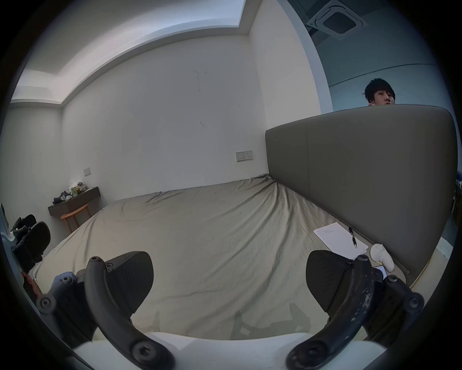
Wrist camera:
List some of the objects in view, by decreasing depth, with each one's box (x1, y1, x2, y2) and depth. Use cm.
- white wall socket: [236, 151, 253, 162], 143.5 cm
- white cloth: [34, 175, 347, 340], 45.2 cm
- white paper sheet: [314, 222, 367, 259], 40.4 cm

